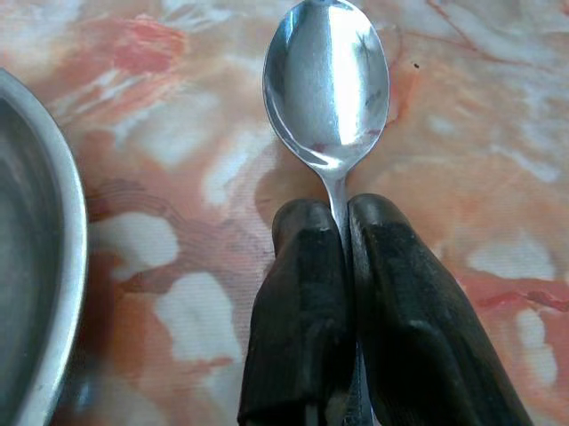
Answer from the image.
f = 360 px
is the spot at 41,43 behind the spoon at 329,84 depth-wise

yes

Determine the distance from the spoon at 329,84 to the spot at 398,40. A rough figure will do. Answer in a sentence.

Taking depth into account, the spoon at 329,84 and the spot at 398,40 are 10 cm apart.

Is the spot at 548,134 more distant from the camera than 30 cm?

no

